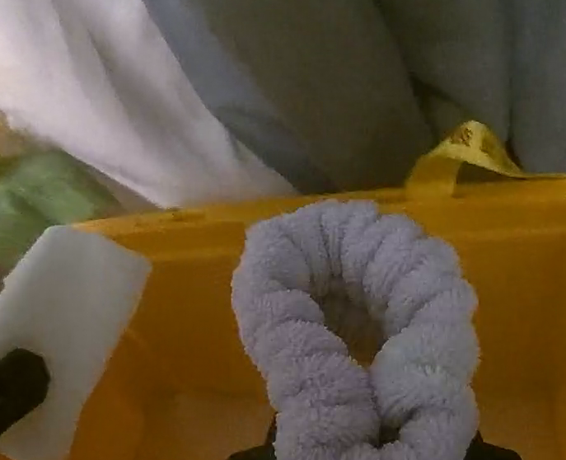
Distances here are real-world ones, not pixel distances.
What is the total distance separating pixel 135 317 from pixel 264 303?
0.628ft

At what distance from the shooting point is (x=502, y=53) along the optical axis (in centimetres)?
21.4

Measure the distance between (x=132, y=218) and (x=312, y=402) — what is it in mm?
188

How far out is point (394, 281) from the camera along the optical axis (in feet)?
0.357

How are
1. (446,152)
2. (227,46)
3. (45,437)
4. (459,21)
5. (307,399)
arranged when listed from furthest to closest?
(227,46) > (459,21) > (446,152) > (45,437) > (307,399)

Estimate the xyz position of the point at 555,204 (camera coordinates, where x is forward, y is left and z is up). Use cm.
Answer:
(18.5, -10.9, 1.2)

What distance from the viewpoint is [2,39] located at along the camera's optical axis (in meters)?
0.233

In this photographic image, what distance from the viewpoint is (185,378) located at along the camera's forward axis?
0.307m

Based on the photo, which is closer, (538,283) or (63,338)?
(63,338)

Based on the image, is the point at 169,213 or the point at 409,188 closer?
the point at 409,188

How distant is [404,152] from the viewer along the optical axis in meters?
0.250

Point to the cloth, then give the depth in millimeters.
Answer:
(67, 333), 153 millimeters

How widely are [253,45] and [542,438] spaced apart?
9.71 inches

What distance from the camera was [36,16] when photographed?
23.9 centimetres

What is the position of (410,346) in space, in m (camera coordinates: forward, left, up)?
(0.092, -0.024, -0.022)

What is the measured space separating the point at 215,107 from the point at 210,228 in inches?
5.17

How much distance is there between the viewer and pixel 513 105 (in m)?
0.230

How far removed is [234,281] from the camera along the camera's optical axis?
117 mm

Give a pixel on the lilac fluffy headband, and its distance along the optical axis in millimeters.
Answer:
[355,366], 95 millimeters
